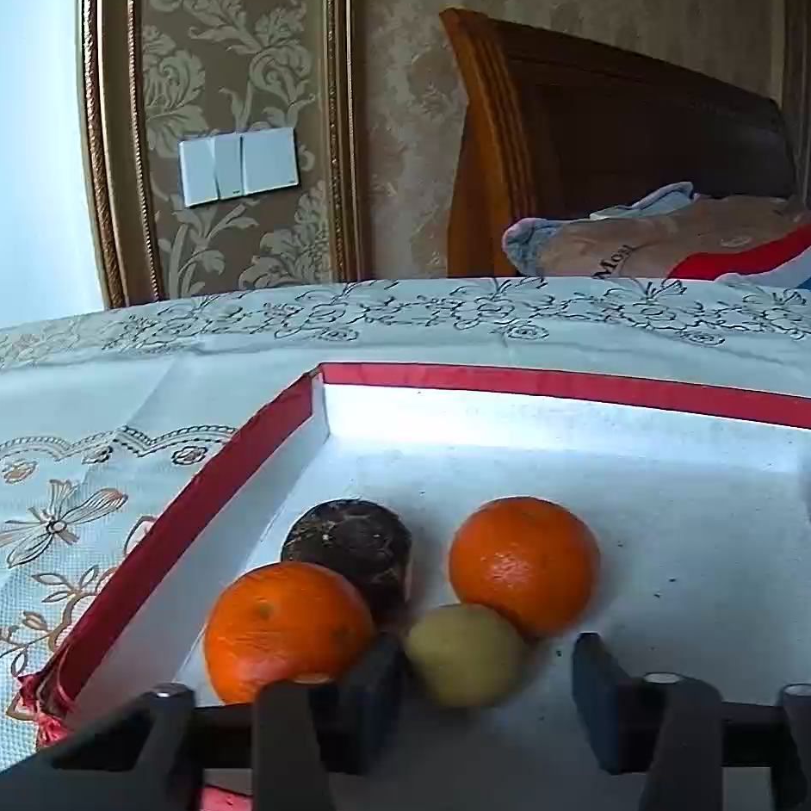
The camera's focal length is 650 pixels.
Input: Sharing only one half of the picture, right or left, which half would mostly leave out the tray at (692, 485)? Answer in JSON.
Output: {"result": "left"}
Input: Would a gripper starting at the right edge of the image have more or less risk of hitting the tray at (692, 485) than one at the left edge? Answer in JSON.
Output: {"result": "more"}
